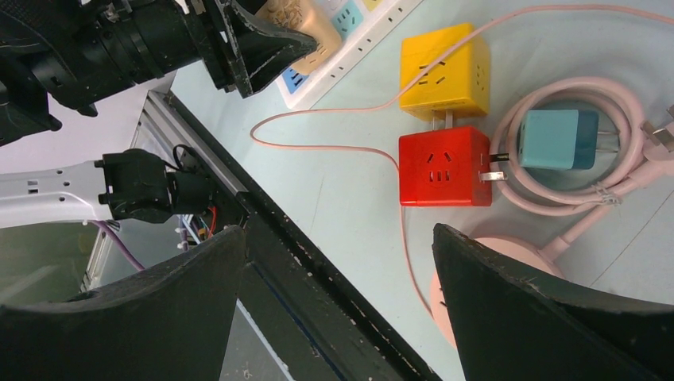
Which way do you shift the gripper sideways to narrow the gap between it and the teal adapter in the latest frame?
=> right
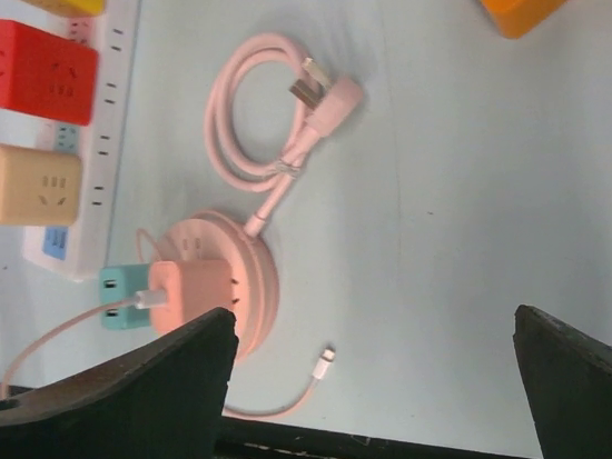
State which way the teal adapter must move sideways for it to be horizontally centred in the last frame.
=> right
